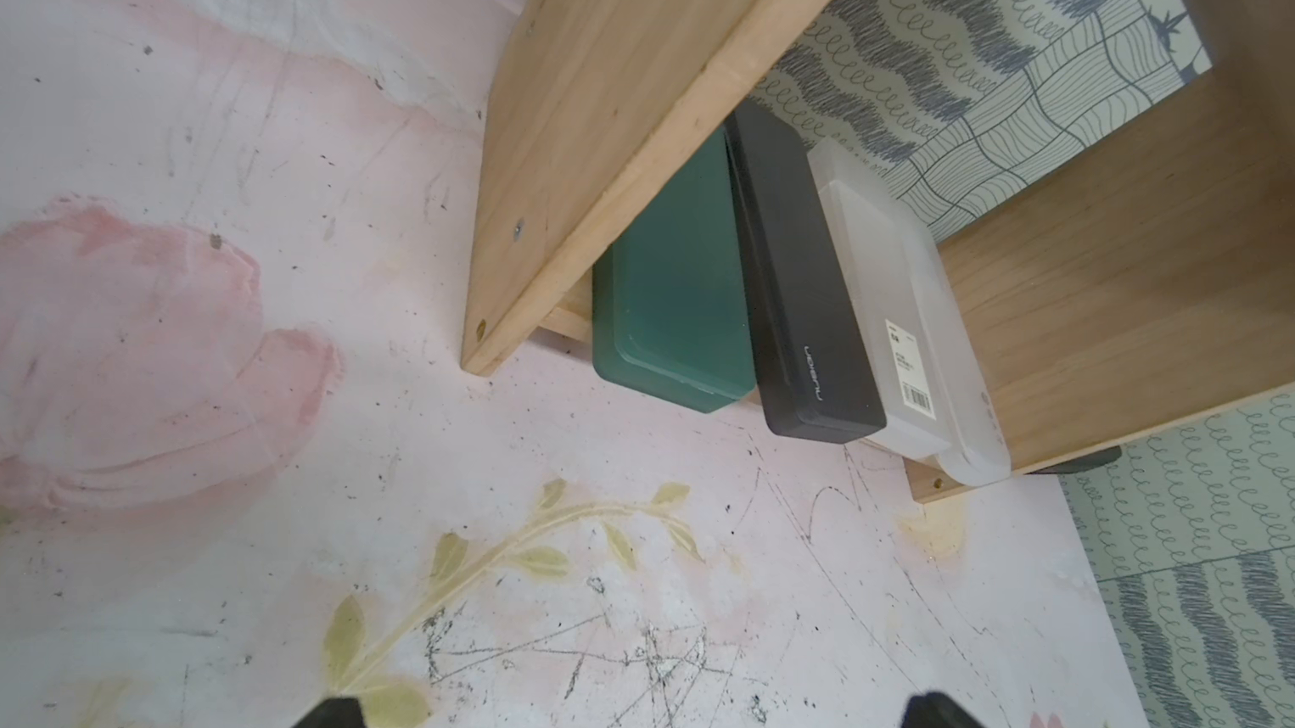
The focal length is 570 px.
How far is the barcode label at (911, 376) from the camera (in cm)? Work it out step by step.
Physical span ≈ 5.3 cm
Opposite edges: (899, 327), (920, 411)
Span in pixels = √((920 − 899)² + (411 − 327)²) = 87 px
Distance = focal length × physical span ÷ span in pixels = 570 × 5.3 ÷ 87 = 34.7 cm
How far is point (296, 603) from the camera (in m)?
0.197
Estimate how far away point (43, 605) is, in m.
0.161
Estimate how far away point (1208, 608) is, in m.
0.630
